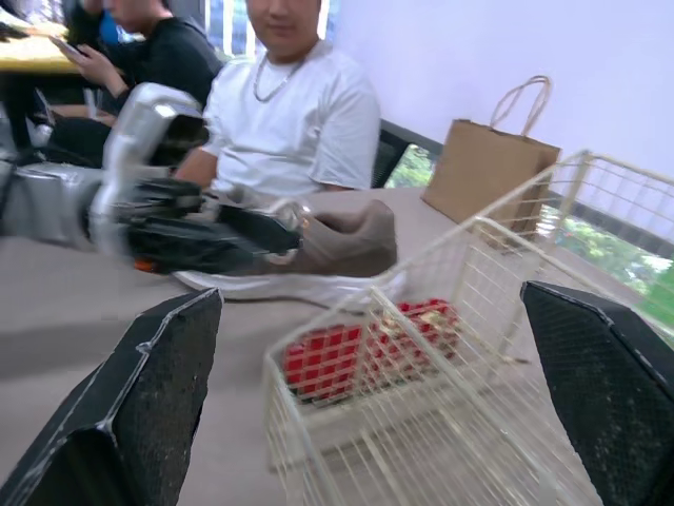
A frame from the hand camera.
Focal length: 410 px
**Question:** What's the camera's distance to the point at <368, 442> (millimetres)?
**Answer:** It's about 306 millimetres away.

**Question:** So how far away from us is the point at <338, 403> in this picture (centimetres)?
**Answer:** 32.6 centimetres.

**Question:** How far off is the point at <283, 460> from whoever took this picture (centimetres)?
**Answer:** Its depth is about 28.6 centimetres.

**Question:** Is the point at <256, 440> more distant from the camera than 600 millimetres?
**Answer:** nope

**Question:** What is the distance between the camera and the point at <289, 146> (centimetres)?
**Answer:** Close to 89.9 centimetres.

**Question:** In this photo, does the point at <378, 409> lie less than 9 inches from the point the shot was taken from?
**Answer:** nope

